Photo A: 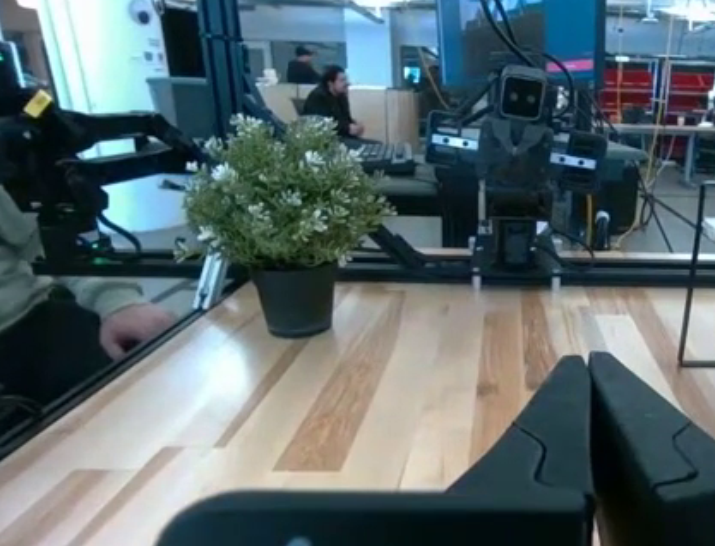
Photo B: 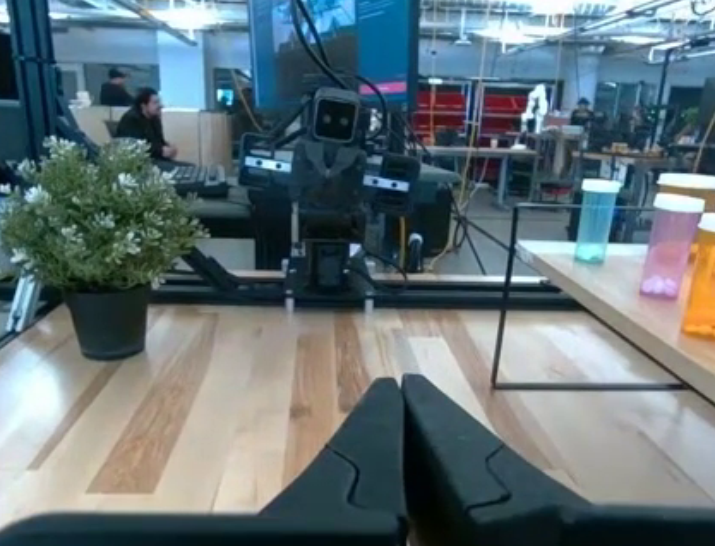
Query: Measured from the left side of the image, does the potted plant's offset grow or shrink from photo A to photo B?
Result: shrink
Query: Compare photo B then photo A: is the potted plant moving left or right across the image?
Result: right
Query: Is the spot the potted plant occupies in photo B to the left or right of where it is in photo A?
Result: left
